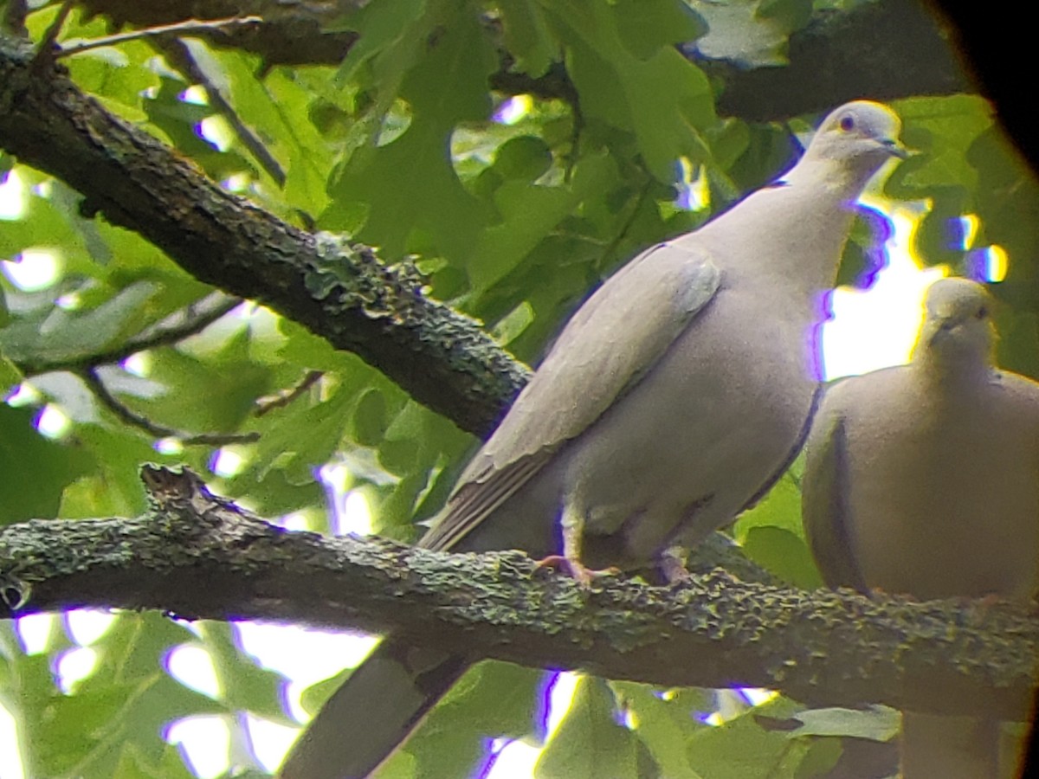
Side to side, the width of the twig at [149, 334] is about 1.1 cm.
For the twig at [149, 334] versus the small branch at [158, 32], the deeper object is the twig.
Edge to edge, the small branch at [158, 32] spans 0.4 cm.
